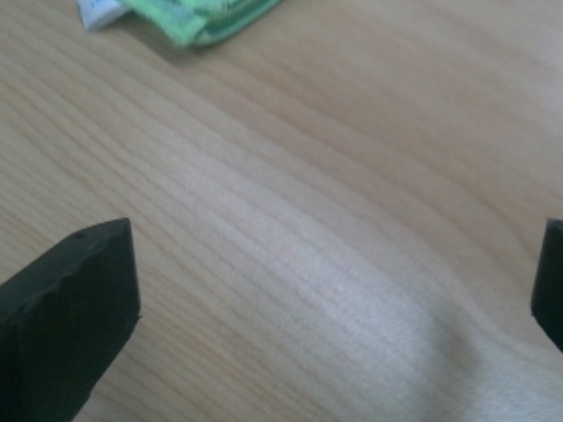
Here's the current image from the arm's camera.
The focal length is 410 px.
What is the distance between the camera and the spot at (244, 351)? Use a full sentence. The estimated depth of the spot at (244, 351) from the camera is 12.0 centimetres.
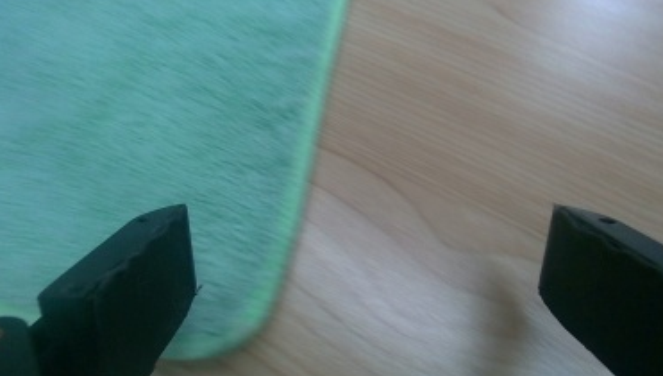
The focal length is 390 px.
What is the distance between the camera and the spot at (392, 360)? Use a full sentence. The estimated depth of the spot at (392, 360) from the camera is 10.1 centimetres.
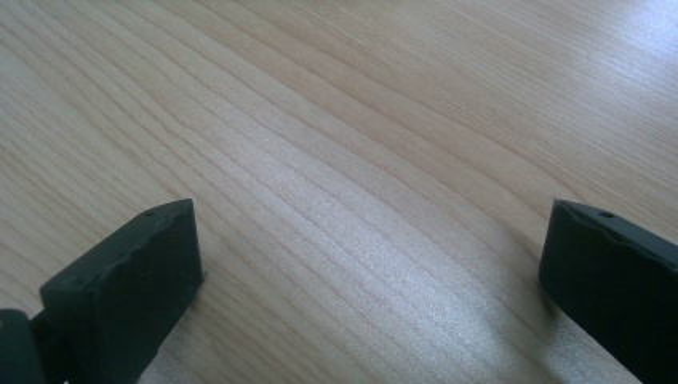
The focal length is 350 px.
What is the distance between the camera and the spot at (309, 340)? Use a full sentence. The estimated depth of the spot at (309, 340) from the camera is 9.0 centimetres.
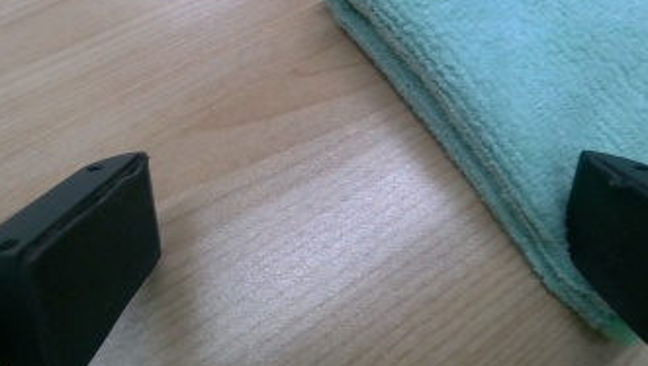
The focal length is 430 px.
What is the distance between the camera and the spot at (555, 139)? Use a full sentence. The estimated depth of the spot at (555, 139) from the camera is 8.8 centimetres.
